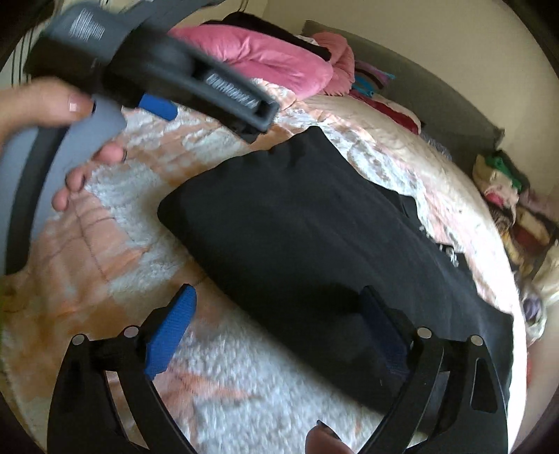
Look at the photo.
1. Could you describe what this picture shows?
A black gripper is held over dark folded clothing on a bed with a pale pink patterned cover, with more fabric items piled in the background.
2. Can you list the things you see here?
There are dark folded clothes, a patterned bedspread, a bright pink item of fabric, piles of other fabric, a black gripper and part of a hand.
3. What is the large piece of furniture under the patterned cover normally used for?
It looks like a bed, which is normally used for sleeping and resting.
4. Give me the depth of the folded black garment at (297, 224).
144 millimeters
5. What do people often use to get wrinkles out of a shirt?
An iron
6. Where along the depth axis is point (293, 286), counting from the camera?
116 millimeters
